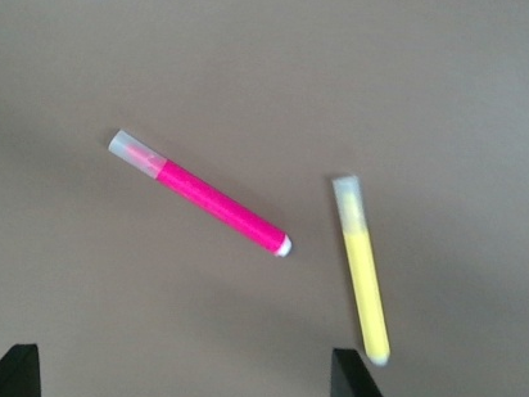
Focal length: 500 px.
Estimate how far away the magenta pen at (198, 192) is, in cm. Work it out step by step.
Actual size ≈ 13.4 cm
Opposite edges: (110, 137), (289, 249)
Size in the image = sqrt((289 - 110)^2 + (249 - 137)^2) = 211 px
Depth = focal length * actual size / size in the image = 500 * 13.4 / 211 = 31.8 cm
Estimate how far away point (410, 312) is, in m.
0.333
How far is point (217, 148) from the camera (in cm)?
31.5
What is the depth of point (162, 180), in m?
0.318
